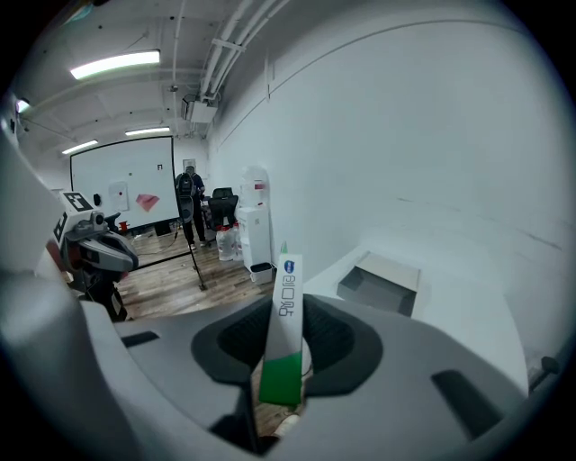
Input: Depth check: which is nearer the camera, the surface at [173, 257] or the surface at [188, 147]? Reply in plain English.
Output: Of the surface at [173, 257] and the surface at [188, 147], the camera is closer to the surface at [173, 257].
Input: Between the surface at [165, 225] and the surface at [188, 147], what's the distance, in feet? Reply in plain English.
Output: The actual distance between the surface at [165, 225] and the surface at [188, 147] is close to 8.0 feet.
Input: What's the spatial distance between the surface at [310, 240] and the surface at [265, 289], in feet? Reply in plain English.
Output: The Euclidean distance from the surface at [310, 240] to the surface at [265, 289] measures 2.4 feet.
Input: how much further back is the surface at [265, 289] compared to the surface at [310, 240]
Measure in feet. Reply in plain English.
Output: The difference in camera distance, the surface at [265, 289] minus the surface at [310, 240], is 0.9 feet.
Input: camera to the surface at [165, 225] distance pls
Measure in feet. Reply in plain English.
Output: The depth of the surface at [165, 225] is 8.4 feet.
